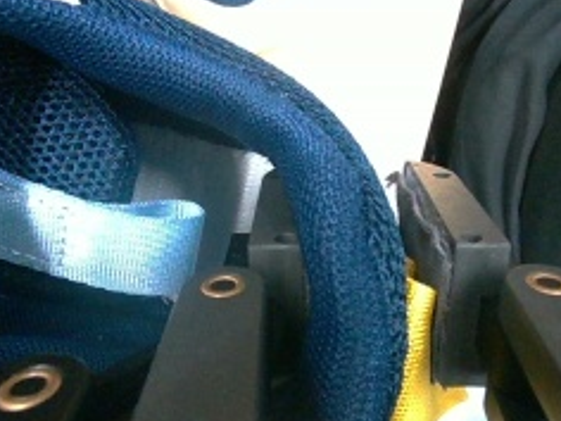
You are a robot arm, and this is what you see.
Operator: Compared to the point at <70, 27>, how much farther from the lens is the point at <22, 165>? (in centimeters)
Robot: I'd say 2.2 cm.
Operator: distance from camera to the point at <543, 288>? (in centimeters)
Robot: Estimated at 7.4 cm.
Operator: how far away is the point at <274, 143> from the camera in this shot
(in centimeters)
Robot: Estimated at 9.2 cm.
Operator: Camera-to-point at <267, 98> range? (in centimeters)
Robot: Estimated at 9.1 cm.
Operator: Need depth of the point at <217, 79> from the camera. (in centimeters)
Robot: I'd estimate 9.1 cm.
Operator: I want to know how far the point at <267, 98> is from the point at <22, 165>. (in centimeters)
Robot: About 5.4 cm.
